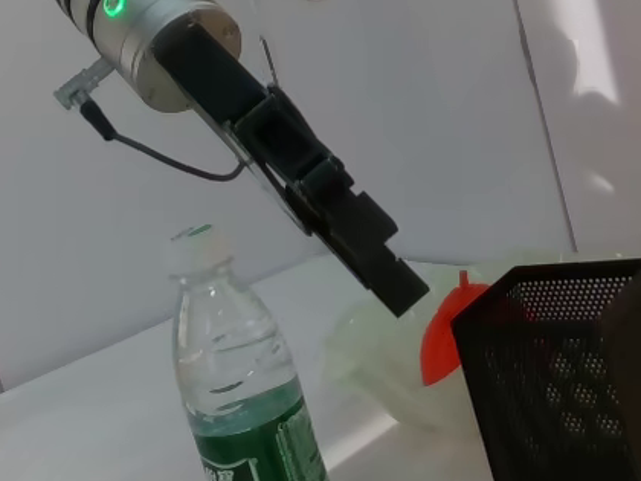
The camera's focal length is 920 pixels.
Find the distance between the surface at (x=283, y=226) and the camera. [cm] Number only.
111.2
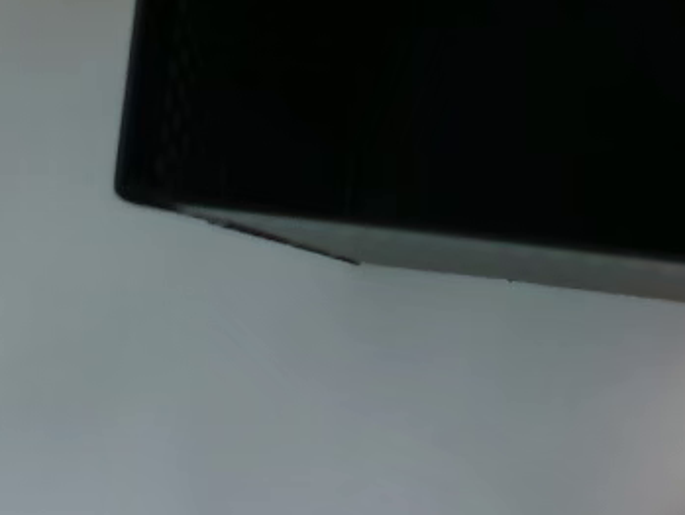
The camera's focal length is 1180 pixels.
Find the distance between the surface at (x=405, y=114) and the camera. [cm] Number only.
21.1
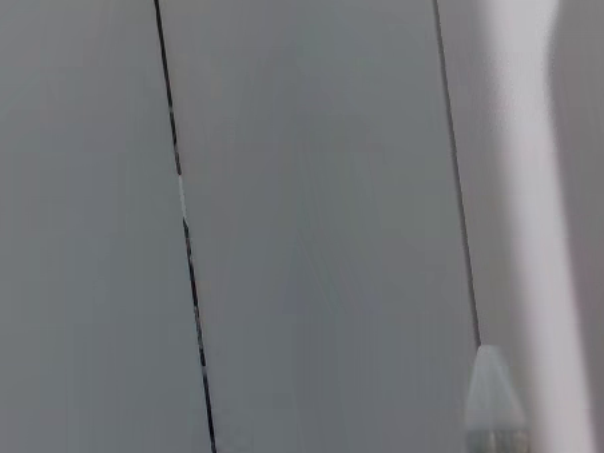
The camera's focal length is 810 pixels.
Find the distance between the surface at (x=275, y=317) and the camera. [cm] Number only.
72.2
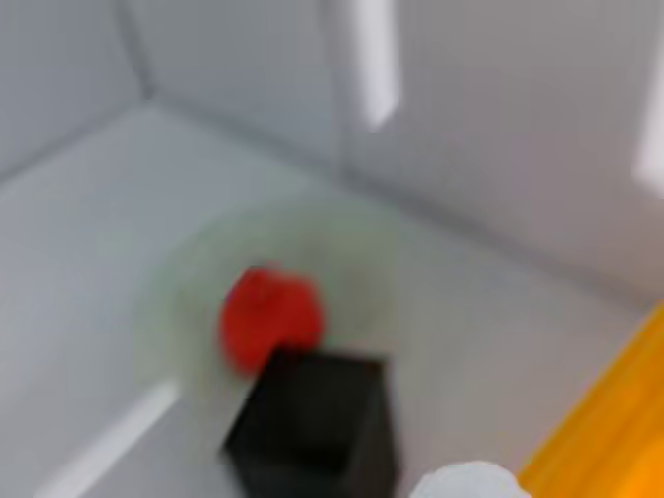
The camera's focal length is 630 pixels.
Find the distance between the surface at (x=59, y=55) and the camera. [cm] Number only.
81.7
